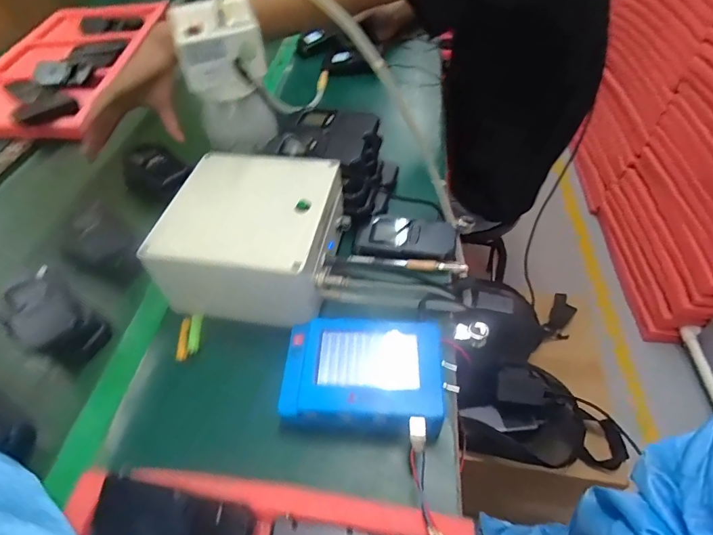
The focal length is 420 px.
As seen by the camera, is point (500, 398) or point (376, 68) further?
point (500, 398)

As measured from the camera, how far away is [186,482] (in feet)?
1.030

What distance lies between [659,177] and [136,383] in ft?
5.160

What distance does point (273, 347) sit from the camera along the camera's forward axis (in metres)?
0.431

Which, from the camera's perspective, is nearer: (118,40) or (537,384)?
(537,384)

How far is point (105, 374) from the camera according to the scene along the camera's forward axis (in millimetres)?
405

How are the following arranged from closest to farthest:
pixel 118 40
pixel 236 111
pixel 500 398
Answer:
pixel 236 111, pixel 500 398, pixel 118 40

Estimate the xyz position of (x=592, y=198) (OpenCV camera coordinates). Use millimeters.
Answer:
(813, -238, 1504)

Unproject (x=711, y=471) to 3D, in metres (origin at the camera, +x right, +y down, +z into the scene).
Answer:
(0.238, 0.137, 0.295)

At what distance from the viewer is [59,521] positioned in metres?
0.224

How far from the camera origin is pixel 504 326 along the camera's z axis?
77.5 cm

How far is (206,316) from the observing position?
424mm

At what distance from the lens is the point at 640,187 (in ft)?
4.651

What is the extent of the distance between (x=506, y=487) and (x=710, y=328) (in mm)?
736

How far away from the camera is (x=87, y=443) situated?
0.361 m

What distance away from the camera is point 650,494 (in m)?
0.329

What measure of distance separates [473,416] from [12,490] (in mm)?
648

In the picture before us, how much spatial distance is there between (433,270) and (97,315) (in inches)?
14.80

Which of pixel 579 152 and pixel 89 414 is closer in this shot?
pixel 89 414

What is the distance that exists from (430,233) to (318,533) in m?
0.328

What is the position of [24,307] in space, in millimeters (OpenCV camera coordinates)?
(-338, 41, 405)

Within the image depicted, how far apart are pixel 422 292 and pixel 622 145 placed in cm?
133.5

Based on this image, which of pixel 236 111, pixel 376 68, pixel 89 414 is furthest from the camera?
pixel 236 111
